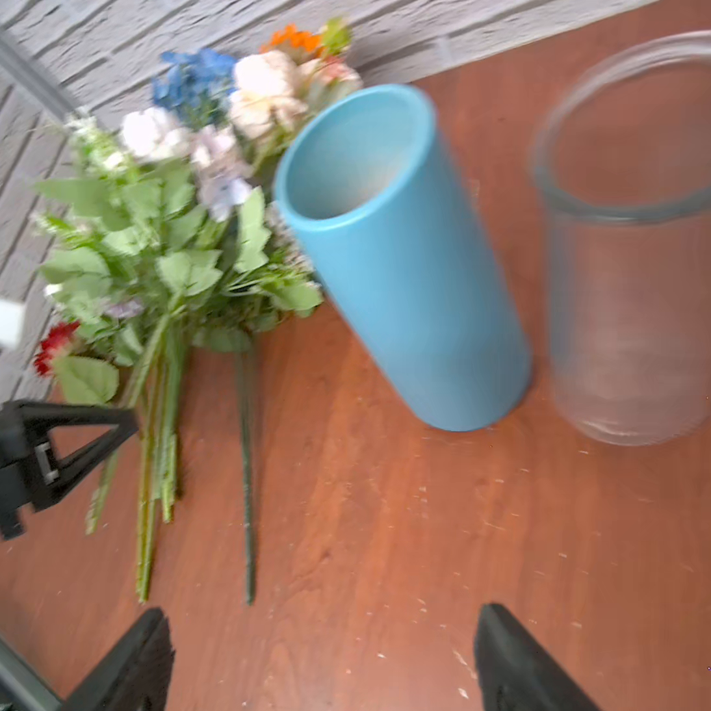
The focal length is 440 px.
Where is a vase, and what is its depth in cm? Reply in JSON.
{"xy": [431, 299], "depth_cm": 20.3}
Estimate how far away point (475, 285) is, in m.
0.213
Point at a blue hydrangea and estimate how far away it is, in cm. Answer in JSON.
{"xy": [193, 90], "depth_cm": 57.4}
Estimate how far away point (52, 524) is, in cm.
56.1
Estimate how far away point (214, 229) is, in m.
0.361
